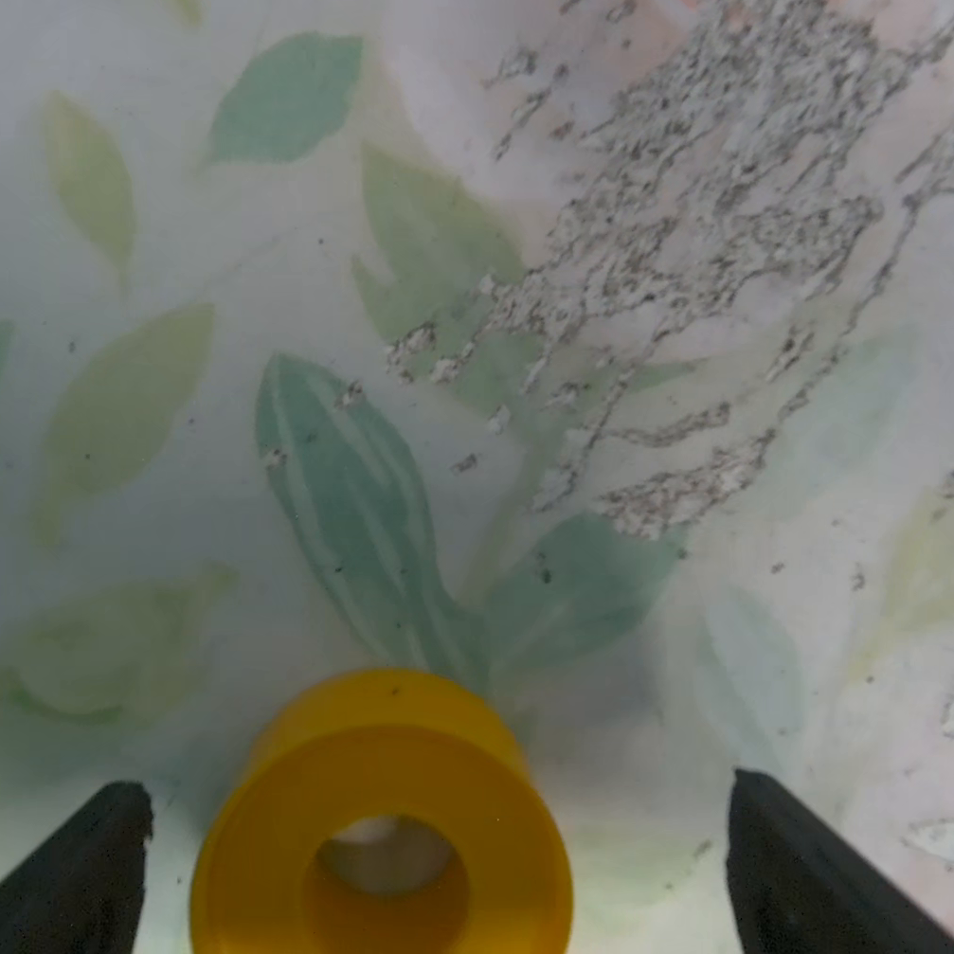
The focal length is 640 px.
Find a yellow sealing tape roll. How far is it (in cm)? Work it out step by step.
Location: (387, 743)
Edges: (221, 811), (548, 811)
Span in the image = 548 − 221 = 327 px
True span ≈ 4.6 cm
Distance = focal length × true span ÷ span in the image = 640 × 4.6 ÷ 327 = 9.0 cm
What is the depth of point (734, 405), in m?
0.107
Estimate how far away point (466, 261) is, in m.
0.102
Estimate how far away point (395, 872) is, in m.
0.109
